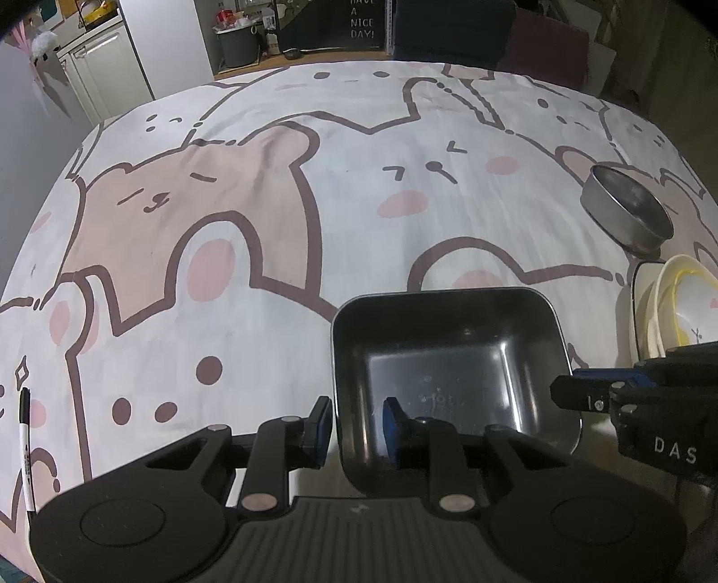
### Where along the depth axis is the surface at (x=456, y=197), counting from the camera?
Approximately 28.7 centimetres.

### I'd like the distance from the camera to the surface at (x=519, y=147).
Approximately 32.9 centimetres.

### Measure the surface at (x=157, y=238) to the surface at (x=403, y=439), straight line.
Approximately 29.2 centimetres.

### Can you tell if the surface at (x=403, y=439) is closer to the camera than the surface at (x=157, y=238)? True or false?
True.

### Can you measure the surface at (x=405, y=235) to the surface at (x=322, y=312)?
Approximately 9.6 centimetres.

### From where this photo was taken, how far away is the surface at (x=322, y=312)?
Approximately 23.7 centimetres.

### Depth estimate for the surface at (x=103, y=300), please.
Approximately 24.5 centimetres.

